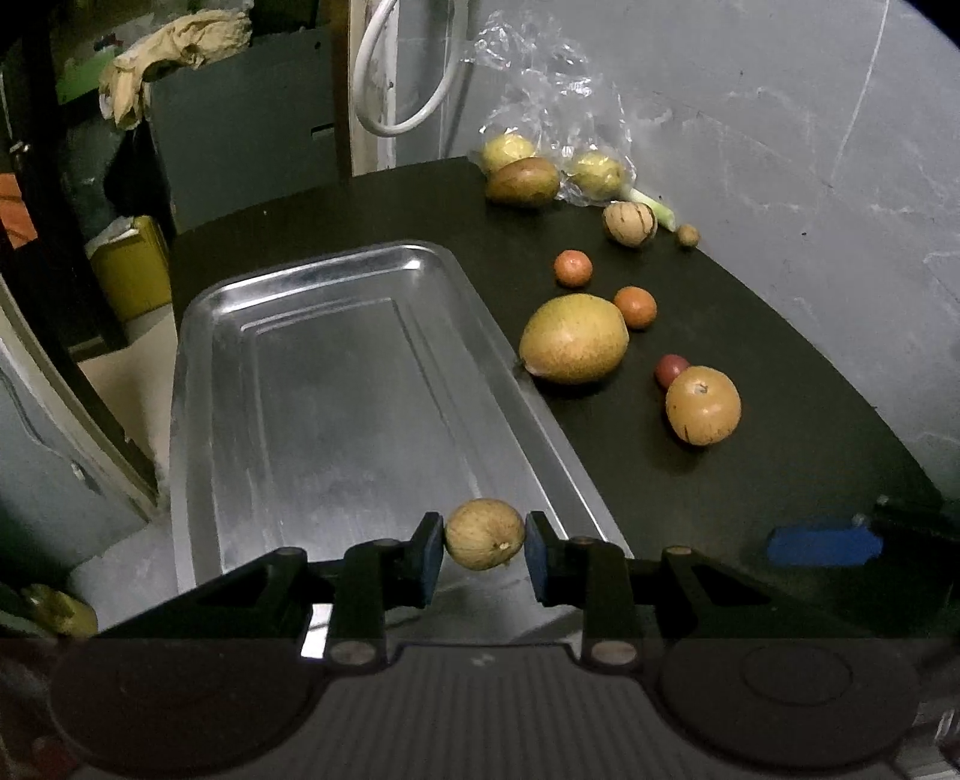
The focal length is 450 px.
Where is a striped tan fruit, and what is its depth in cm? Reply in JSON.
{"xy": [629, 224], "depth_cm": 36.2}
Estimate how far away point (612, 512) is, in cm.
22.7
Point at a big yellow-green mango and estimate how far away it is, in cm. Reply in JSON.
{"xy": [573, 338], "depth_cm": 23.6}
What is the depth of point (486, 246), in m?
0.365
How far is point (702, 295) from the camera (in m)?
0.364
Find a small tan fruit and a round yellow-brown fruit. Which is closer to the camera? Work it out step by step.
Small tan fruit: pixel (485, 542), depth ≈ 15.4 cm
Round yellow-brown fruit: pixel (702, 405), depth ≈ 23.2 cm
Depths: 15.4 < 23.2
Closer: small tan fruit
